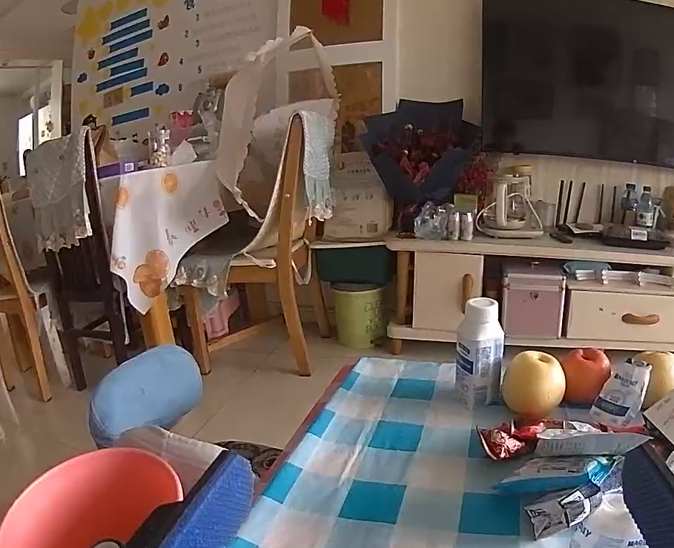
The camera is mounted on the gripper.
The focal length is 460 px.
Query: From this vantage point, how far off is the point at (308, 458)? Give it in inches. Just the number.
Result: 18.3
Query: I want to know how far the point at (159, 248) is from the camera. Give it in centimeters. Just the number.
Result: 136.8
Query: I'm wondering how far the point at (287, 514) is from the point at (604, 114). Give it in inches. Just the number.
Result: 68.0
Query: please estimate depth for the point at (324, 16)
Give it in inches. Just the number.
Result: 68.9
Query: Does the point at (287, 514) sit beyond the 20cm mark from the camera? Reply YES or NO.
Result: YES
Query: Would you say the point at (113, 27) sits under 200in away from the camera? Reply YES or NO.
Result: YES
